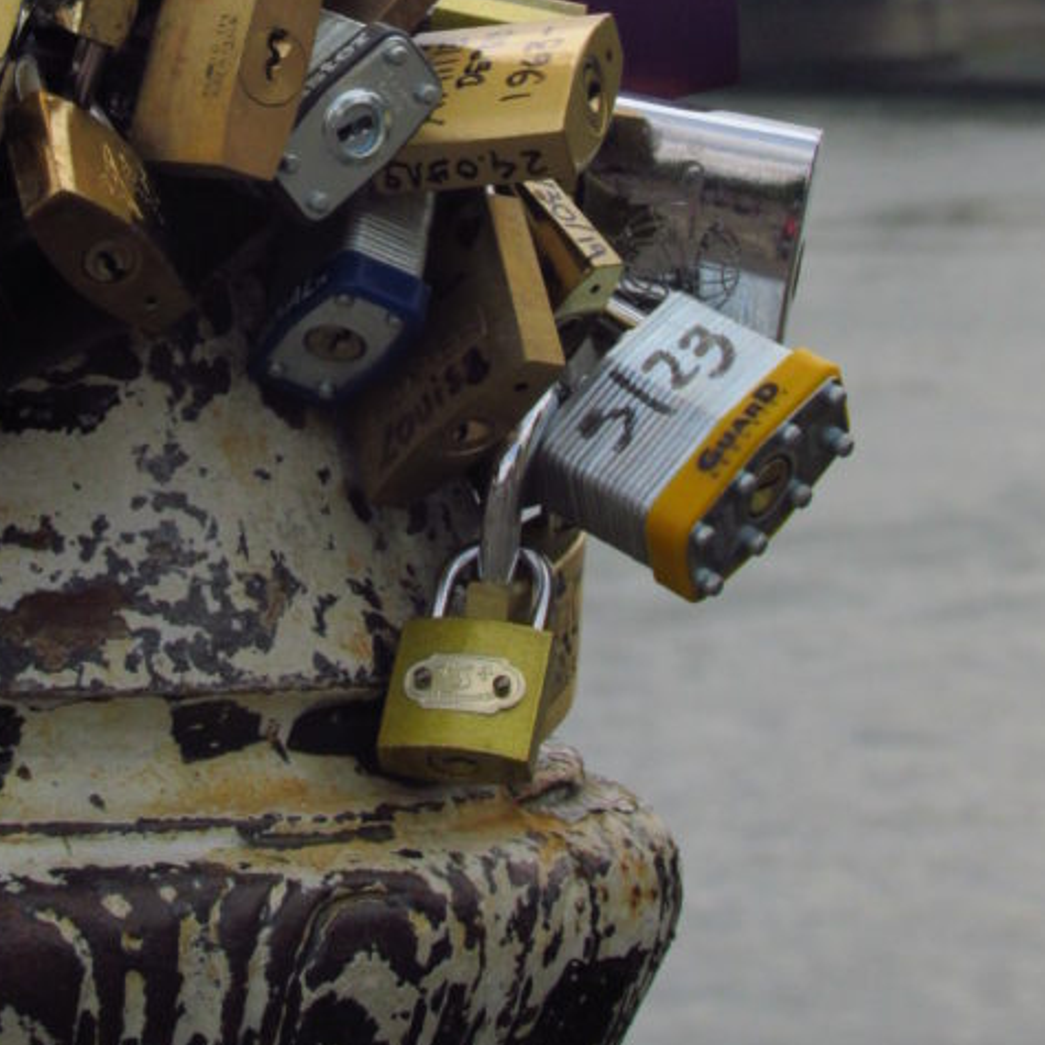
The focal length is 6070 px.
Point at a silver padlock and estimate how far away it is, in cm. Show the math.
Pixel: (689, 441)
Edges: (531, 476), (845, 403)
Size in pixels = sqrt((845 - 531)**2 + (476 - 403)**2) = 322 px
Actual size ~ 4.6 cm
Depth = focal length * actual size / size in pixels = 6070 * 4.6 / 322 = 86.7 cm
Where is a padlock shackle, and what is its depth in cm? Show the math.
Pixel: (511, 491)
Edges: (485, 581), (555, 381)
Size in pixels = sqrt((555 - 485)**2 + (581 - 381)**2) = 212 px
Actual size ~ 3.0 cm
Depth = focal length * actual size / size in pixels = 6070 * 3.0 / 212 = 85.9 cm
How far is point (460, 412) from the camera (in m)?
0.85
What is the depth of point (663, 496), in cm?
84.6
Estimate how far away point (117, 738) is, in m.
0.82
